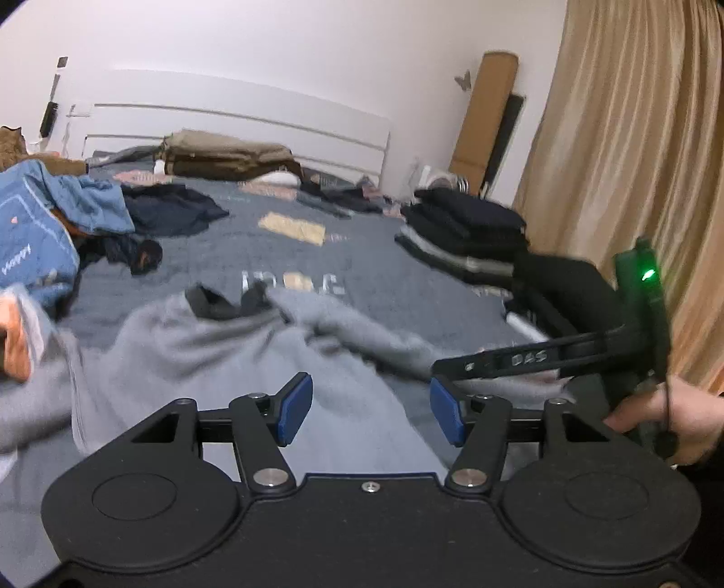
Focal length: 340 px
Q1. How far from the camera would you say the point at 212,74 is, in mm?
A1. 1323

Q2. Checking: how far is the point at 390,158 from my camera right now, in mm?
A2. 2049

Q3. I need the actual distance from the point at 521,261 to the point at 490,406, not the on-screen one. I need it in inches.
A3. 27

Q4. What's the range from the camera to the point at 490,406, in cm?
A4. 10

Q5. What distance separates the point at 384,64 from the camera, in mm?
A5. 1725

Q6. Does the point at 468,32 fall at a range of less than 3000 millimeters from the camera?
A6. Yes.

